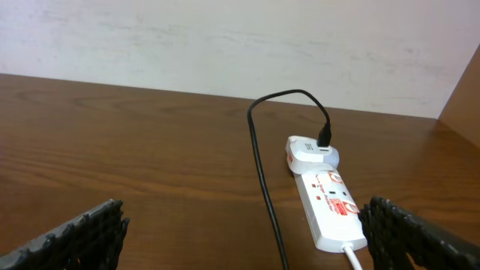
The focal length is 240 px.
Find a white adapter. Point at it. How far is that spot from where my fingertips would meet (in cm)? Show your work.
Where the fingertips would meet: at (237, 223), depth ≈ 9.5 cm
White adapter: at (331, 207), depth ≈ 30.2 cm
Ahead = object depth − fingertip depth = 30.2 − 9.5 = 20.7 cm
Right of the fingertips ≈ 11.6 cm
Down from the fingertips ≈ 5.7 cm
Total distance = √(ahead² + right² + down²) = √(20.7² + 11.6² + 5.7²) = 24.4 cm
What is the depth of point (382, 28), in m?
0.544
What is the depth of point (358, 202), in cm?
35.0
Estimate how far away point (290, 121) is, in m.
0.536
